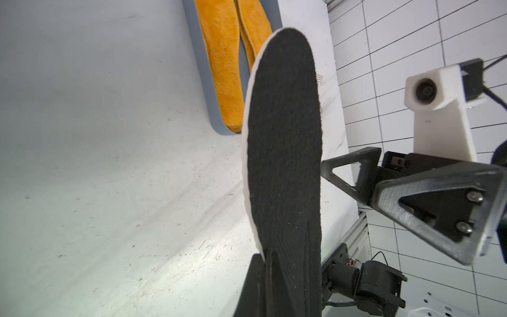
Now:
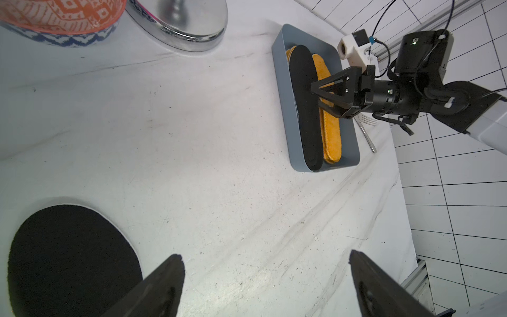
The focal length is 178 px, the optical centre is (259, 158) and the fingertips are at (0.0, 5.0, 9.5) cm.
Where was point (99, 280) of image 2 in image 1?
out of view
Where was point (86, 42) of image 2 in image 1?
out of view
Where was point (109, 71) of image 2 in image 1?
out of view
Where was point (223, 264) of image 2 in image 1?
[107, 262]
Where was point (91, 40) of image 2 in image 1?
out of view
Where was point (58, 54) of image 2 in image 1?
out of view
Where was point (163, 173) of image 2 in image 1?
out of view
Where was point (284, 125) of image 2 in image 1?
[199, 75]
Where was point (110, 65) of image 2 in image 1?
out of view
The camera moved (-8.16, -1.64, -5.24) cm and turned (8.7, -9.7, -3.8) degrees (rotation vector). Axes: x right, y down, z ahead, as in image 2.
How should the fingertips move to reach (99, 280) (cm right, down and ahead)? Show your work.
Same point in image 1: out of view, so can't triangulate
Estimated depth ≈ 16.7 cm
Right of the camera ≈ -15.2 cm
Down from the camera ≈ 10.7 cm
From the fingertips = (right, down, depth) - fingertips = (-15.2, 10.7, 16.7) - (0.0, 5.0, 9.5) = (-15.2, 5.7, 7.2) cm
Would closing now pinch that exact spot? no
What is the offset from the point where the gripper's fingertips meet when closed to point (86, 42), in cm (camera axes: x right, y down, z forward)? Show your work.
Same point in image 1: out of view, so can't triangulate
Estimated depth ≈ 16.7 cm
Right of the camera ≈ -16.4 cm
Down from the camera ≈ -10.2 cm
From the fingertips = (right, down, depth) - fingertips = (-16.4, -10.2, 16.7) - (0.0, 5.0, 9.5) = (-16.4, -15.2, 7.2) cm
Would closing now pinch that exact spot? no
